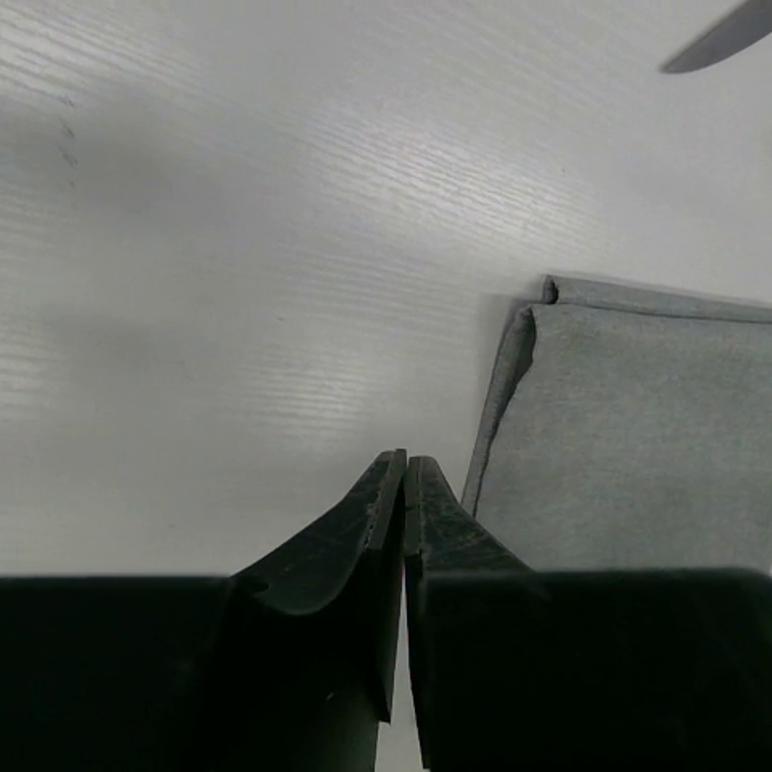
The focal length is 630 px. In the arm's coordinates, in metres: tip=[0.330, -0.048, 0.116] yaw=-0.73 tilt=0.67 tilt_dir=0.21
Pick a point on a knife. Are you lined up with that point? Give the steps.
Knife: at (695, 57)
Going straight down, the gripper lands at: (296, 348)
Gap right in the image ≈ 0.182 m
Gap up in the image ≈ 0.107 m
Image right, in the arm's axes = (cos(yaw), sin(yaw)) = (cos(-0.73), sin(-0.73)) = (0.745, -0.667)
Image up, in the arm's axes = (-sin(yaw), cos(yaw)) = (0.667, 0.745)
Move = gap right · image right + gap up · image up = 0.182 · (0.745, -0.667) + 0.107 · (0.667, 0.745) = (0.207, -0.042) m
Goal = tip + move = (0.330, -0.048) + (0.207, -0.042) = (0.537, -0.090) m
Distance to move = √(0.207² + (-0.042)²) = 0.211 m
Lined up (within 0.02 m)? 0.211 ≥ 0.02, so no
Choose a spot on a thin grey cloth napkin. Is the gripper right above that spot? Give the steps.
Thin grey cloth napkin: at (653, 427)
Going straight down, the gripper lands at: (296, 348)
Gap right in the image ≈ 0.187 m
Gap up in the image ≈ -0.070 m
Image right, in the arm's axes = (cos(yaw), sin(yaw)) = (cos(-0.73), sin(-0.73)) = (0.745, -0.667)
Image up, in the arm's axes = (-sin(yaw), cos(yaw)) = (0.667, 0.745)
Move = gap right · image right + gap up · image up = 0.187 · (0.745, -0.667) + (-0.070) · (0.667, 0.745) = (0.093, -0.177) m
Goal = tip + move = (0.330, -0.048) + (0.093, -0.177) = (0.423, -0.225) m
Distance to move = √(0.093² + (-0.177)²) = 0.200 m
Lined up (within 0.02 m)? 0.200 ≥ 0.02, so no
